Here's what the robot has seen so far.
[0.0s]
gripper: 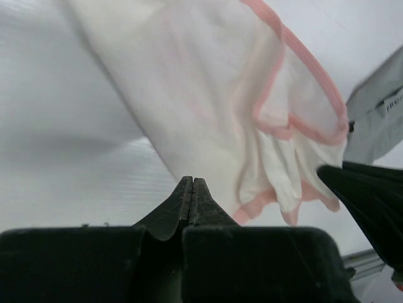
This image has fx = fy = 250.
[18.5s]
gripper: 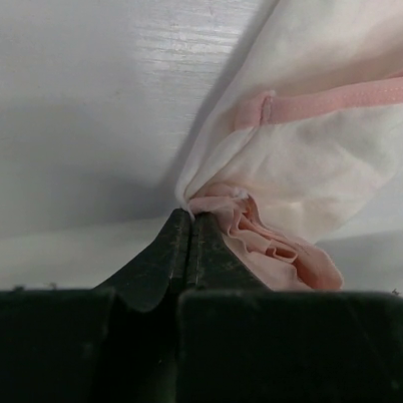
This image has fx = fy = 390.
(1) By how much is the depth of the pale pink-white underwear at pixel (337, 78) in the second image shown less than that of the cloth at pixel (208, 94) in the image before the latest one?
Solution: 4.9 cm
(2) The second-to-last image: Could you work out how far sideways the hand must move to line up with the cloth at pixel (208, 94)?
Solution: 1.0 cm right
